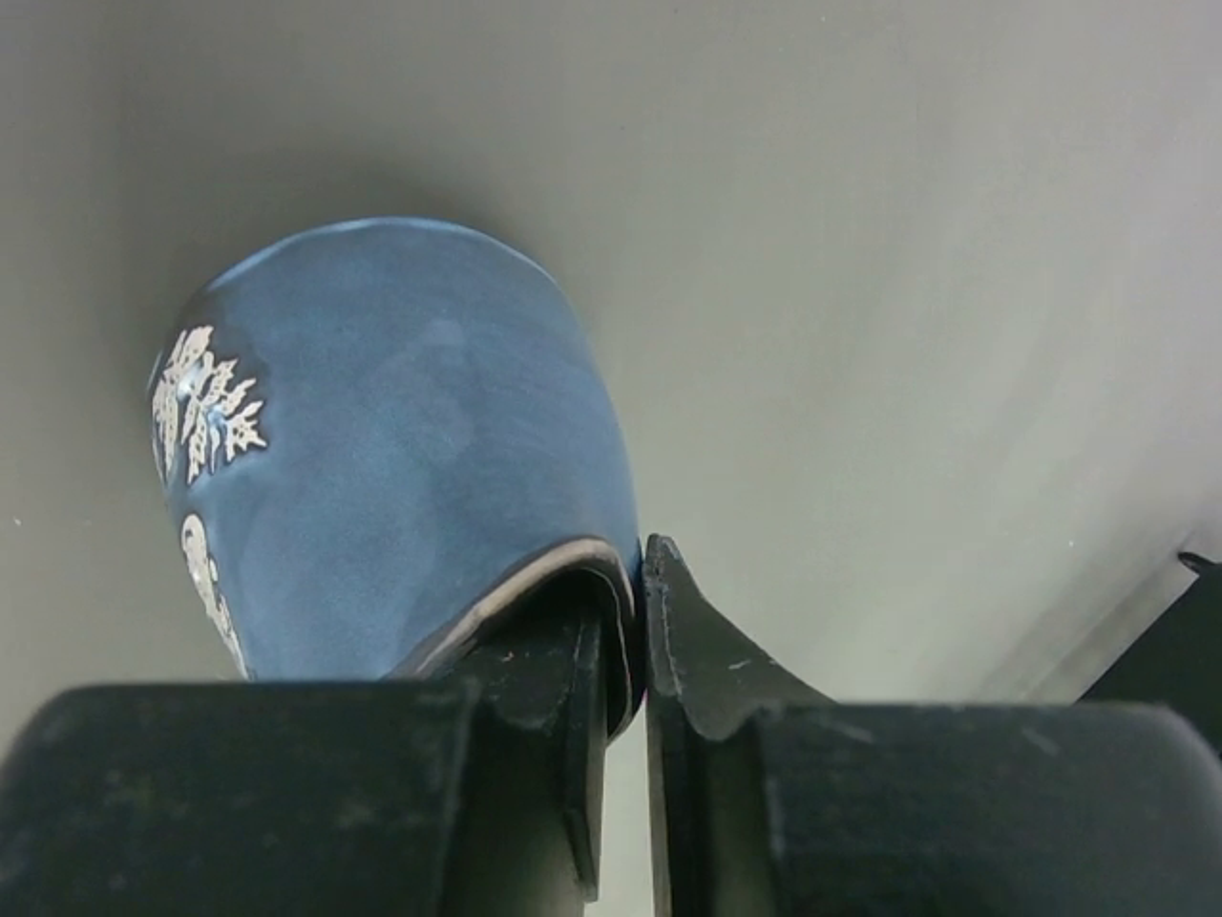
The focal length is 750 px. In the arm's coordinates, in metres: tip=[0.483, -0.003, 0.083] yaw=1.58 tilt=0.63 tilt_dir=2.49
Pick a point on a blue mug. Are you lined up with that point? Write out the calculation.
Blue mug: at (388, 440)
Where the gripper would land if it went straight down: (536, 453)
Offset right in the picture ≈ -0.043 m
Offset up in the picture ≈ 0.035 m
Picture right, in the arm's axes = (cos(yaw), sin(yaw)) = (cos(1.58), sin(1.58)) = (-0.009, 1.000)
Picture up, in the arm's axes = (-sin(yaw), cos(yaw)) = (-1.000, -0.009)
Move = offset right × picture right + offset up × picture up = -0.043 × (-0.009, 1.000) + 0.035 × (-1.000, -0.009) = (-0.035, -0.043) m
Goal = tip + move = (0.483, -0.003) + (-0.035, -0.043) = (0.448, -0.046) m
Distance to move = √((-0.035)² + (-0.043)²) = 0.055 m
Lined up (within 0.02 m)? 0.055 ≥ 0.02, so no
